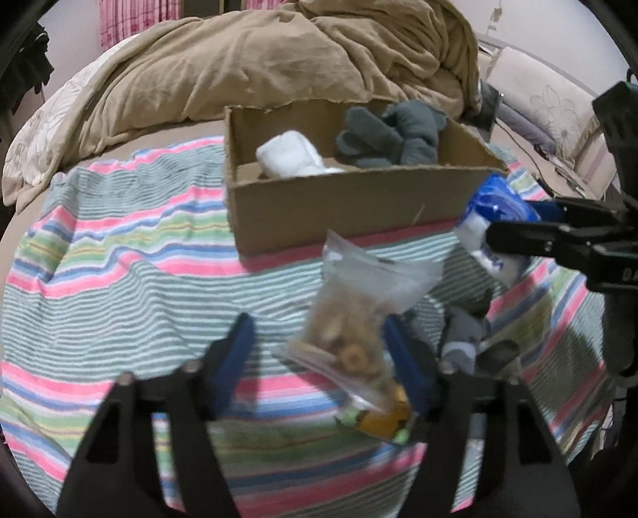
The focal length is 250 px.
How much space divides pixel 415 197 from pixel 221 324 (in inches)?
6.16

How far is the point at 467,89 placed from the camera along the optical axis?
47.5 cm

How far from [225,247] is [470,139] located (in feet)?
0.908

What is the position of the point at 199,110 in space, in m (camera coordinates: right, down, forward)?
(-0.206, -0.258, 0.334)

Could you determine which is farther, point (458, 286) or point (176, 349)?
point (458, 286)

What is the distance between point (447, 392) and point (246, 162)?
0.784 ft

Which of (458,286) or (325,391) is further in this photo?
(458,286)

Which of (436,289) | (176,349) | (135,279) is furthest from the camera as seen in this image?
(436,289)

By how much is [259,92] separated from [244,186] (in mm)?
346

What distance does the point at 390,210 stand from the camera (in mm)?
171

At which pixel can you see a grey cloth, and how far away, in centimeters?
(394, 135), 21.3 centimeters

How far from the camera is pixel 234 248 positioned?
0.584 ft

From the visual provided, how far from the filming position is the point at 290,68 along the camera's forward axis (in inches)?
12.90

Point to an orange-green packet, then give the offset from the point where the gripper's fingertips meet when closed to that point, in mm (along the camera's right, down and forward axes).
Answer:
(382, 422), offset (37, 59, -18)

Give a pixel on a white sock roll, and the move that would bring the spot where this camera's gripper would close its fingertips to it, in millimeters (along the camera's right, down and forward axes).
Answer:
[287, 155], offset (-23, -116, 53)

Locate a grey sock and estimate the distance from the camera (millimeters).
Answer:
(462,334), 132 millimeters

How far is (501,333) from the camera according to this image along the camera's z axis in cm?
16.8

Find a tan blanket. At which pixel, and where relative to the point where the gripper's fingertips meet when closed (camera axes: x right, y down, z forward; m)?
[278,64], offset (-0.065, -0.367, 0.188)

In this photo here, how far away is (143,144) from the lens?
307mm

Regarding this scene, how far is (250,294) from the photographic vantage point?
6.10 inches

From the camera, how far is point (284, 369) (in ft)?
0.448

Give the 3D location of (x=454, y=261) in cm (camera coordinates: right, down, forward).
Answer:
(11.8, 0.3, 18.7)

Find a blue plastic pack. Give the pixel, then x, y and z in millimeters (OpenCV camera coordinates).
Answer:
[495, 199], at (107, -35, 115)
